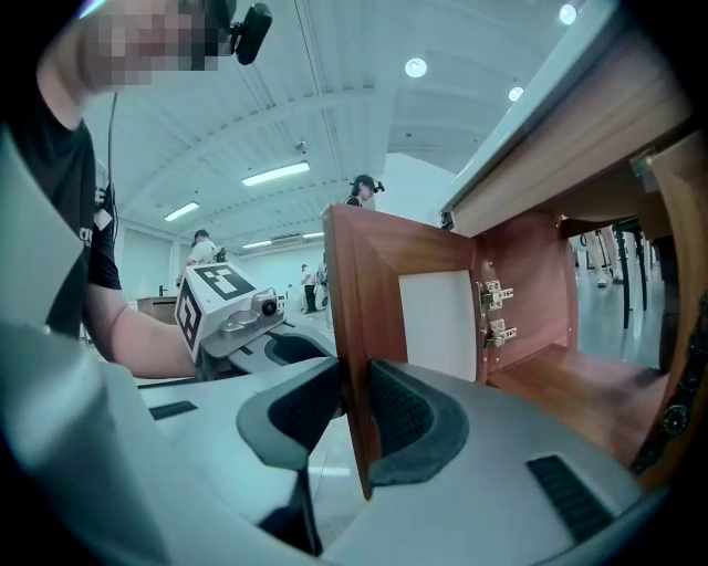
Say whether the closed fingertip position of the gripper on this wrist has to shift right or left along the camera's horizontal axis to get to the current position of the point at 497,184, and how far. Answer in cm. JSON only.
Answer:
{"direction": "right", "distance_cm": 19.2}

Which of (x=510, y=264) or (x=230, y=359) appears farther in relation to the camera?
(x=510, y=264)

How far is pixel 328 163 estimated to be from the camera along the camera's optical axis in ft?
9.008

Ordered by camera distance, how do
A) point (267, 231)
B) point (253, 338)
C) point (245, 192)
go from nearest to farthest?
point (253, 338) < point (245, 192) < point (267, 231)

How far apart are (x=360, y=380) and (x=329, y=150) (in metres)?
3.247

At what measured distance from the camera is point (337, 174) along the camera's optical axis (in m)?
3.125

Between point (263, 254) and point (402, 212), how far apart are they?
4.204 m

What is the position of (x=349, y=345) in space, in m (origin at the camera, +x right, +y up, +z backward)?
(-0.004, -0.044, -0.102)

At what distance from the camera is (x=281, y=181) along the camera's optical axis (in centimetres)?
304.4

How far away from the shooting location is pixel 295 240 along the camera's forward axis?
16.505ft

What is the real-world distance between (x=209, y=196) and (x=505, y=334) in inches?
185.84

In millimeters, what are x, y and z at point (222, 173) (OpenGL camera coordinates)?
(-2444, 1918, -2285)

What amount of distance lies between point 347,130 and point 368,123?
1.168 feet

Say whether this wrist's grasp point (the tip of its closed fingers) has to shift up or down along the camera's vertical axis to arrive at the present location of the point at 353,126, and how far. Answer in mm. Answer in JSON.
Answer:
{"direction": "up", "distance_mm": 2278}

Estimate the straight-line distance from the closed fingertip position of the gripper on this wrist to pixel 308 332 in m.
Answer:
0.089

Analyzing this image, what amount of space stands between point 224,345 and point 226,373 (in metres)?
0.027

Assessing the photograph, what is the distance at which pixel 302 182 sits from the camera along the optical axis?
10.610ft

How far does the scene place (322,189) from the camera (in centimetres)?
343.9

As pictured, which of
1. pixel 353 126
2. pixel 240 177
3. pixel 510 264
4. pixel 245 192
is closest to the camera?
pixel 510 264

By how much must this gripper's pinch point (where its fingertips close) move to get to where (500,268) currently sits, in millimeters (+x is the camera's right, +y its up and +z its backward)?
(289, 71, -160)

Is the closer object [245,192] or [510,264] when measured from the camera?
[510,264]

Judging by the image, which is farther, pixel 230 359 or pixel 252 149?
pixel 252 149

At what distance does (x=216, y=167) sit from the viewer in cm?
209.8

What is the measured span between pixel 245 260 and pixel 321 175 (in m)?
3.637

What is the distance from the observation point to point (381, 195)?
318.9 centimetres

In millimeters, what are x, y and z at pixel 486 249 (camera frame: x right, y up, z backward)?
(252, 54, -273)

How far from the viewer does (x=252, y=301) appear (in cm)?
15.2
